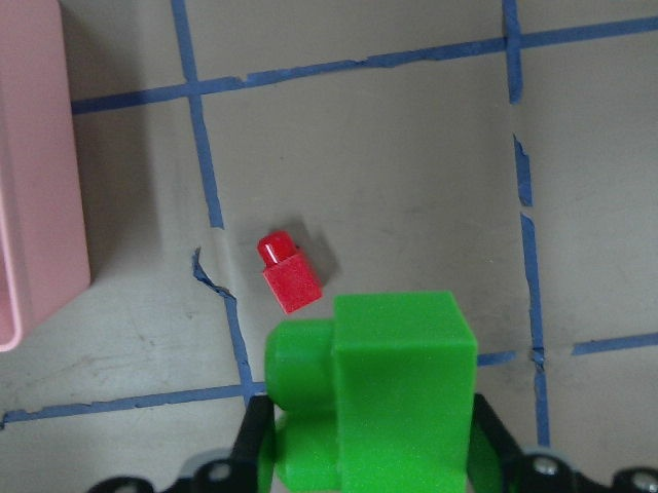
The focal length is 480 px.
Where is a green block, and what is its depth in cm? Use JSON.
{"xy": [373, 384], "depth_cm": 12.8}
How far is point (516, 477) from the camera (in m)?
0.10
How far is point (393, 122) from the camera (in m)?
0.36
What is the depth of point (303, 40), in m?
0.35
